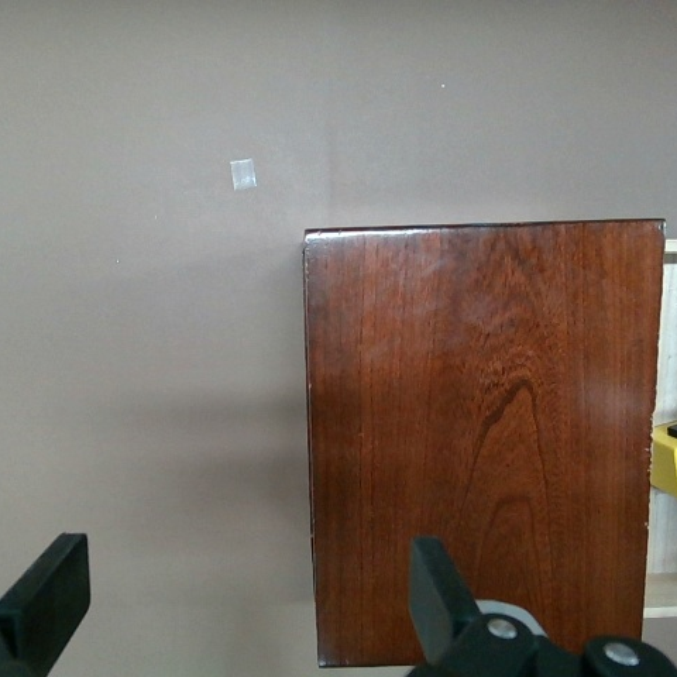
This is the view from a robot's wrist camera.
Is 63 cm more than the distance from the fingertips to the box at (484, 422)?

Yes

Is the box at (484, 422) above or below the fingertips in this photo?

Above

